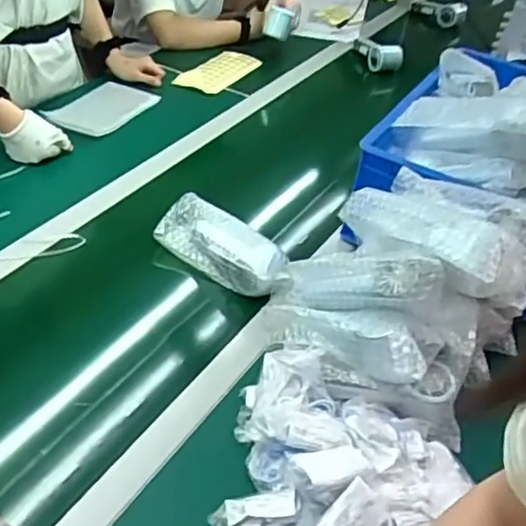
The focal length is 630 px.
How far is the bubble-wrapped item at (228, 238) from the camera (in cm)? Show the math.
Edge pixels: (166, 212), (276, 282)
Real size ≈ 18.3 cm
Size in pixels = √((276 − 166)² + (282 − 212)²) = 130 px
Depth = focal length × real size / size in pixels = 630 × 18.3 / 130 = 88.7 cm
